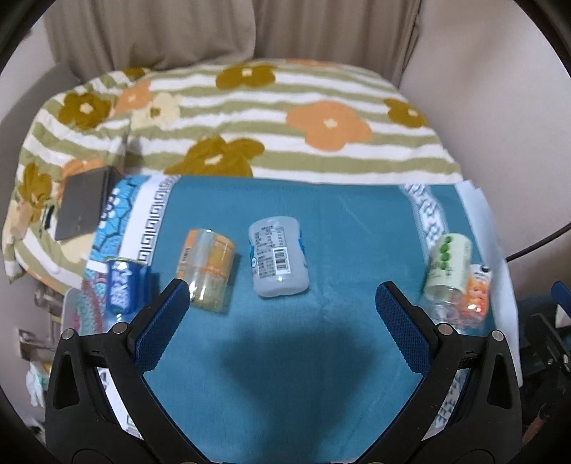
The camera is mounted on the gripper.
- range to the surface at 183,166: 569 mm.
- camera depth of the surface at 297,154: 606 mm.
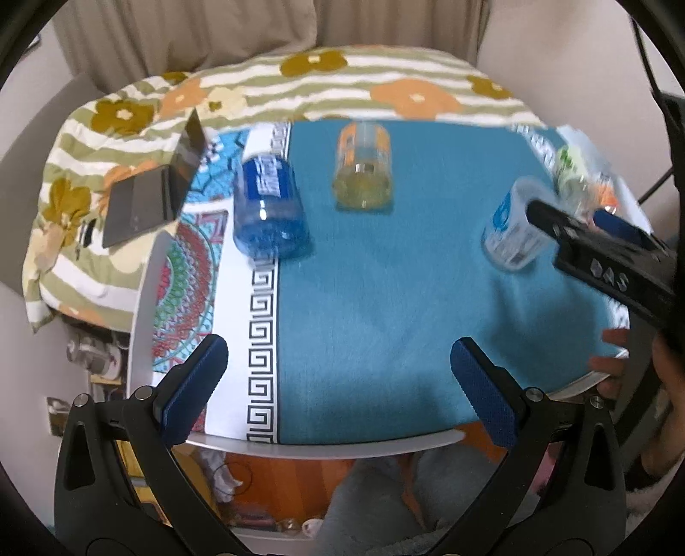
- range to the surface at 232,53: 929 mm.
- camera depth of the surface at 300,148: 318 mm.
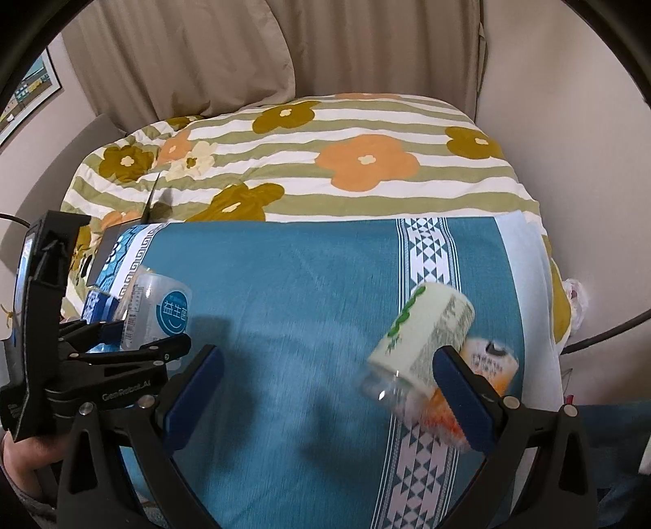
- range to the surface at 461,320: 171 mm.
- camera depth of the surface at 399,384: 160 mm.
